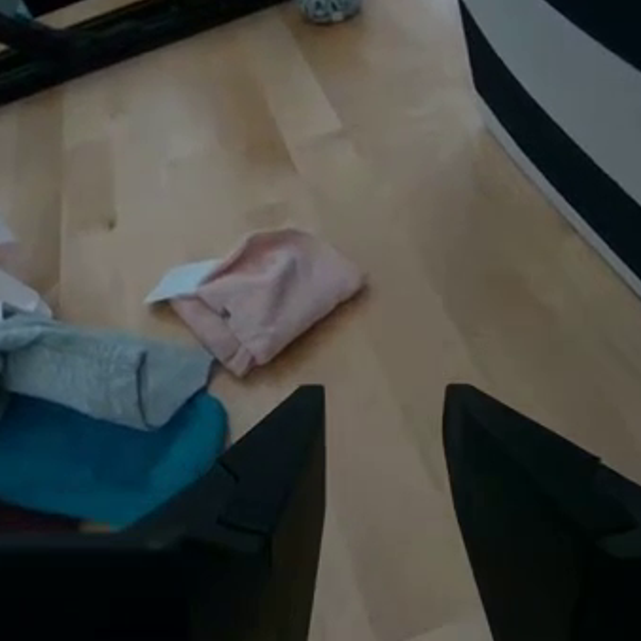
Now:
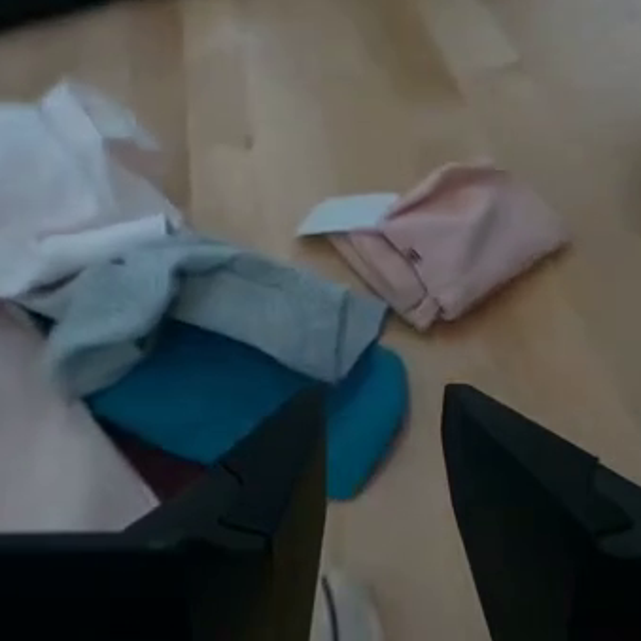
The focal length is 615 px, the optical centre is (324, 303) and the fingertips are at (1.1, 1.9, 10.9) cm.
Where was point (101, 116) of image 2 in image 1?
out of view
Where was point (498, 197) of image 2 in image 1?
[297, 256]
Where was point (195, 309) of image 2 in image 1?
[21, 380]
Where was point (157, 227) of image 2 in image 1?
out of view
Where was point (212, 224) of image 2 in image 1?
[75, 300]
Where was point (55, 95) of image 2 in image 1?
out of view
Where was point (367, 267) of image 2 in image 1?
[197, 326]
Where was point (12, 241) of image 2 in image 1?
out of view
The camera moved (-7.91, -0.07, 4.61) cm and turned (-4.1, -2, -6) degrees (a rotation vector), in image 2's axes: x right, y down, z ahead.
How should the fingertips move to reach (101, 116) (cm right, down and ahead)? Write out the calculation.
In image 1: out of view, so can't triangulate
Estimated depth ≈ 28.7 cm
Right of the camera = (x - centre x) · depth / focal length = (101 - 324) · 28.7 / 615 = -10.4 cm
Down from the camera = (y - centre y) · depth / focal length = (116 - 303) · 28.7 / 615 = -8.7 cm
From the fingertips = (right, down, depth) - fingertips = (-10.4, -8.7, 28.7) - (1.1, 1.9, 10.9) = (-11.5, -10.6, 17.8) cm
Is that point where the fingertips would close? no
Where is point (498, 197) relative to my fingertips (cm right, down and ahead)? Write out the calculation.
In image 1: (297, 256)
Lens distortion: small
With the camera's turn undone = (297, 256) rotated by (4.1, 2, 6) degrees = (326, 210)
Parallax in x = 326 - 498 = -172 px
Pixels from centre = 326 - 324 = 2 px
Depth = (focal length · move right - pixels from centre · move ahead) / parallax = (615 · (-7.91) - 2 · 4.61) / (-172) = (-4864.65 - 9.22) / (-172) = -4873.87 / (-172) = 28.3 cm
Right of the camera = (x - centre x) · depth / focal length = (498 - 324) · 28.3 / 615 = 8.0 cm
Down from the camera = (y - centre y) · depth / focal length = (197 - 303) · 28.3 / 615 = -4.9 cm
From the fingertips = (right, down, depth) - fingertips = (8.0, -4.9, 28.3) - (1.1, 1.9, 10.9) = (6.9, -6.8, 17.4) cm
Is that point where the fingertips would close? no
